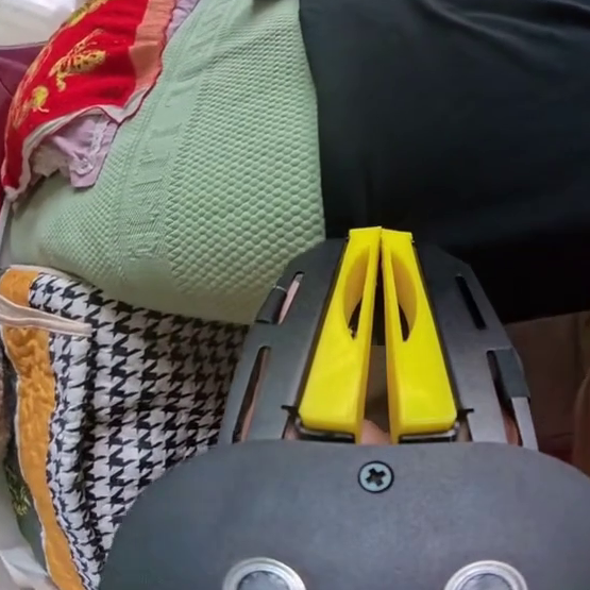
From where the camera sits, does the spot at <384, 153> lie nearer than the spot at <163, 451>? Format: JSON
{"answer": true}

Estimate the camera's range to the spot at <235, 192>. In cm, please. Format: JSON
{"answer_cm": 24.4}

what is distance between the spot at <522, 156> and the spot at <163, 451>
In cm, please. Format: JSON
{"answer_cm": 54.0}

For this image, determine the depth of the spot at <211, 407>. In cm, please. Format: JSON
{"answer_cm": 46.4}

